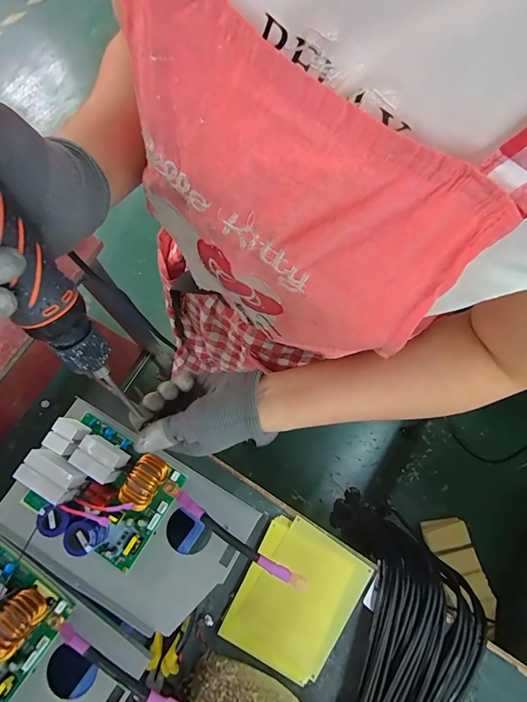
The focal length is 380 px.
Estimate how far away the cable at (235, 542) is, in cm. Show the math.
Edges: (164, 486), (303, 587)
Real size: about 19.6 cm
Apparent size = sqrt((303 - 164)^2 + (587 - 486)^2) = 172 px
Distance from the camera = focal length * real size / apparent size = 380 * 19.6 / 172 = 43.3 cm
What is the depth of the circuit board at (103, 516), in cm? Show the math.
Edges: (31, 450), (154, 533)
Real size: about 16.4 cm
Apparent size = sqrt((154 - 31)^2 + (533 - 450)^2) = 148 px
Distance from the camera = focal length * real size / apparent size = 380 * 16.4 / 148 = 42.1 cm
